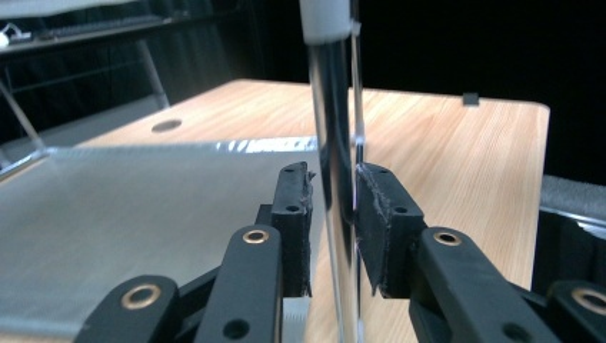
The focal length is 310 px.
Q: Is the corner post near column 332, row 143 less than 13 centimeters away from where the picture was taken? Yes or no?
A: Yes
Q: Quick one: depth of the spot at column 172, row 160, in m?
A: Its depth is about 0.407 meters.
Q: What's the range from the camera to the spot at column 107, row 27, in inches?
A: Roughly 48.0 inches.
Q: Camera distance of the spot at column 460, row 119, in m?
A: Depth: 0.409 meters.
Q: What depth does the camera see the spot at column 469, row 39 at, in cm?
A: Estimated at 89.0 centimeters.
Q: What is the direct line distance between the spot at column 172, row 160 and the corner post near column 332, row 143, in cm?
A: That's roughly 36.9 centimeters.
